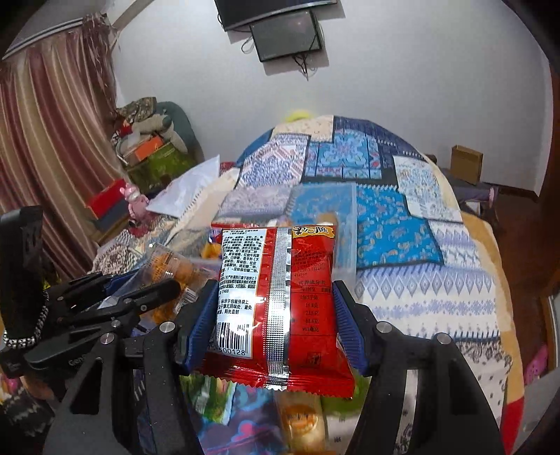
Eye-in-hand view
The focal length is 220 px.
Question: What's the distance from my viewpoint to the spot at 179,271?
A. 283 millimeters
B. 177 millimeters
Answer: B. 177 millimeters

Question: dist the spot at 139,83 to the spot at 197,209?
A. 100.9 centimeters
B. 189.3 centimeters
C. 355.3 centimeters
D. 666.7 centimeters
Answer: B. 189.3 centimeters

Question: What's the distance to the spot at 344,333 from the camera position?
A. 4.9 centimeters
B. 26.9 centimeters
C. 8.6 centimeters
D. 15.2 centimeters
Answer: C. 8.6 centimeters

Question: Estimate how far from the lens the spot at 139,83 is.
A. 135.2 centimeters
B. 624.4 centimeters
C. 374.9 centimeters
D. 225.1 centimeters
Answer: A. 135.2 centimeters

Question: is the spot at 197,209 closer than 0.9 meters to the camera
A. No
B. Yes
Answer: B. Yes

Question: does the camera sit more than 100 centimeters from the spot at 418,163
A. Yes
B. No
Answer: B. No

